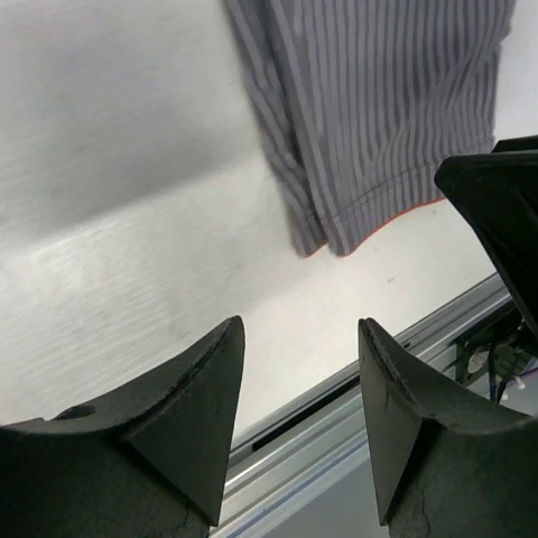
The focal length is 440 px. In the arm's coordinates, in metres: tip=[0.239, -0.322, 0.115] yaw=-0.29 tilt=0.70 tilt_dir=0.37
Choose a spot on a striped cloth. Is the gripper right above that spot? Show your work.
Striped cloth: at (370, 90)
Going straight down, the gripper lands at: (201, 232)
Error right in the image ≈ 0.103 m
Error up in the image ≈ 0.062 m
Image right, in the arm's axes = (cos(yaw), sin(yaw)) = (cos(-0.29), sin(-0.29)) = (0.958, -0.286)
Image up, in the arm's axes = (-sin(yaw), cos(yaw)) = (0.286, 0.958)
Move = error right * image right + error up * image up = 0.103 * (0.958, -0.286) + 0.062 * (0.286, 0.958) = (0.116, 0.030) m
Goal = tip + move = (0.239, -0.322) + (0.116, 0.030) = (0.355, -0.292) m
Length of the move = sqrt(0.116^2 + 0.030^2) = 0.120 m
Lined up (within 0.02 m)? 0.120 >= 0.02, so no
